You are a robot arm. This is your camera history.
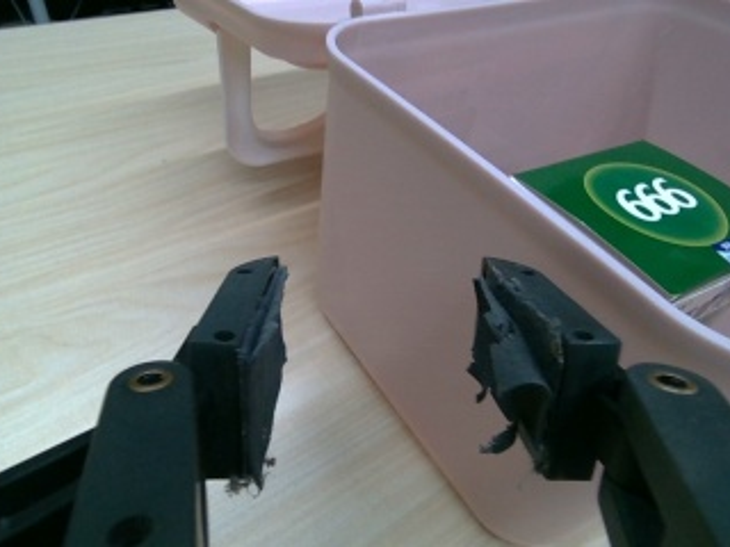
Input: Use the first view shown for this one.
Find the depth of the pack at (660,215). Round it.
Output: 7 inches.
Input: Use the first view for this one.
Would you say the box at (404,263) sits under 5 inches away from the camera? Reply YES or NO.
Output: NO.
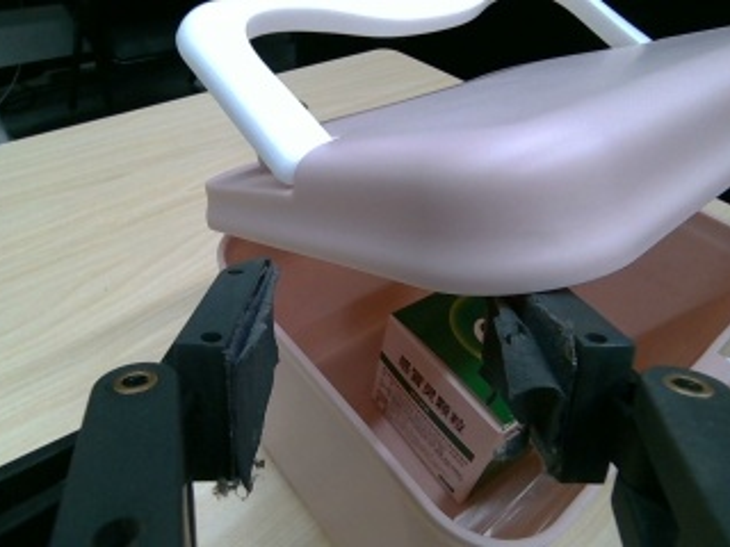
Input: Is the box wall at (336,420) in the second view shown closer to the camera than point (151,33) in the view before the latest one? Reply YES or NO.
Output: YES.
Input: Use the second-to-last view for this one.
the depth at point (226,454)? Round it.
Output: 3 inches.
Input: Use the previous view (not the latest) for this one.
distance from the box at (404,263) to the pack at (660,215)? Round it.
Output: 4 inches.
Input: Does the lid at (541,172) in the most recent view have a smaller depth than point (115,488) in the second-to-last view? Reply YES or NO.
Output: NO.
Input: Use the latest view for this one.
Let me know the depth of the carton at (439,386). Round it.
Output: 9 inches.
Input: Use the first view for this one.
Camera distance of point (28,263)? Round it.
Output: 9 inches.
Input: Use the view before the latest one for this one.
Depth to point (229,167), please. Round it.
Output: 12 inches.
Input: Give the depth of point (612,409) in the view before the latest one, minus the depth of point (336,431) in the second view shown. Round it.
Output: -3 inches.
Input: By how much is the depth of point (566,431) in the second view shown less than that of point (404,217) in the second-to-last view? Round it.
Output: 3 inches.
